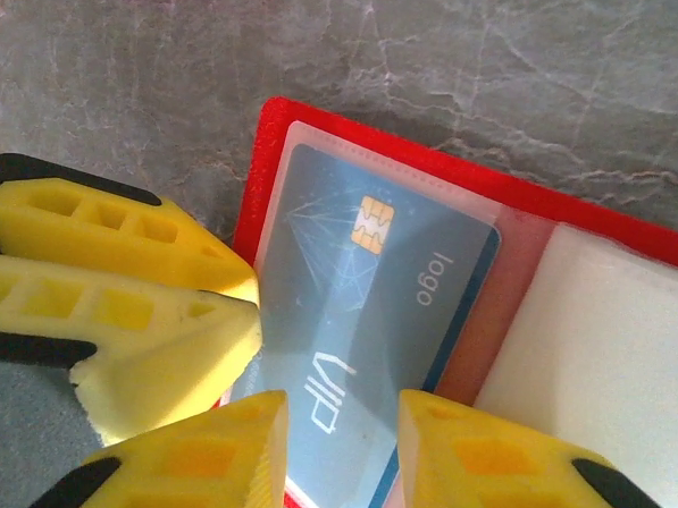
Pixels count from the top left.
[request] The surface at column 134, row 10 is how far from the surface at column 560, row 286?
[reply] ~0.166 m
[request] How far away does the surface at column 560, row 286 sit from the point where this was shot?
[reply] ~0.073 m
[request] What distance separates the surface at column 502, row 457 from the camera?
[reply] ~0.071 m
